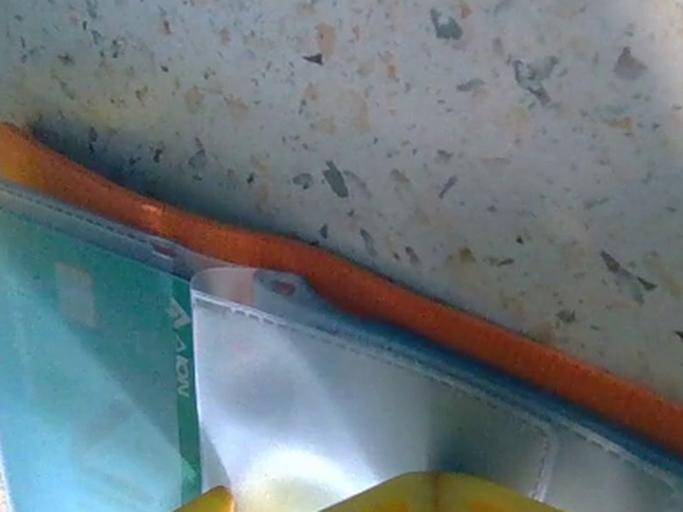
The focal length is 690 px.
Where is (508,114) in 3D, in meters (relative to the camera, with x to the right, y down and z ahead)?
(0.019, -0.016, 0.075)

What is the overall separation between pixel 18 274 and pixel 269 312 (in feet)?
0.193

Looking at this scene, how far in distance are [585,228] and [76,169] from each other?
0.297ft

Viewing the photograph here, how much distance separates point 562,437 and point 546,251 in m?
0.022

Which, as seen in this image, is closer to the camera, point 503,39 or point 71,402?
point 503,39

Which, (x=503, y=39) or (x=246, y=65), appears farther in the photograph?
(x=246, y=65)

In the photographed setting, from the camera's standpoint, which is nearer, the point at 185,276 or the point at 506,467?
the point at 506,467

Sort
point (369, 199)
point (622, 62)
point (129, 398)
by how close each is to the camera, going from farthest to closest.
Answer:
point (129, 398) > point (369, 199) > point (622, 62)

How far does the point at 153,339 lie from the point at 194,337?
0.013 meters

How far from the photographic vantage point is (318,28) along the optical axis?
8.8 centimetres

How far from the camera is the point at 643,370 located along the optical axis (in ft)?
0.244

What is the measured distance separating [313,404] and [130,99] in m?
0.058

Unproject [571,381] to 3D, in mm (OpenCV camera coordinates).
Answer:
(27, 15, 79)

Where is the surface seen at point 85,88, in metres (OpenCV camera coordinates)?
(-0.043, -0.029, 0.123)

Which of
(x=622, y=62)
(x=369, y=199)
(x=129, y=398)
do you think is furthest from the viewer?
(x=129, y=398)

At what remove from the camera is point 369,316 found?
0.312ft

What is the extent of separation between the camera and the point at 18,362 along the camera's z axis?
0.142m

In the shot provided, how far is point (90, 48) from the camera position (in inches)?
4.65

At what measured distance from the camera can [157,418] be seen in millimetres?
124

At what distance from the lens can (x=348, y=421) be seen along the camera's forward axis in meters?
0.095

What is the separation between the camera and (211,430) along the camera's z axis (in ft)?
0.366

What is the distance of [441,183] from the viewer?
0.084 meters
